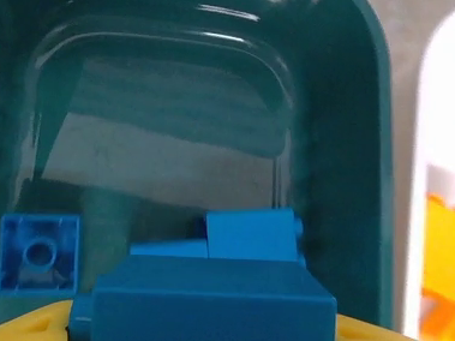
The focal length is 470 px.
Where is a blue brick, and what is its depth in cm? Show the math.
Pixel: (39, 249)
Opposite edges: (38, 215), (38, 294)
Size in pixels = 294 - 215 = 79 px
Real size ≈ 3.2 cm
Depth = focal length * real size / size in pixels = 470 * 3.2 / 79 = 19.0 cm
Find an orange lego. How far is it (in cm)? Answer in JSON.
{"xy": [451, 229], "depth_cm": 21.3}
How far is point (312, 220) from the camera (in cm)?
22.0
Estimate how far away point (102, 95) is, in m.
0.228
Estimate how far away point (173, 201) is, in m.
0.226
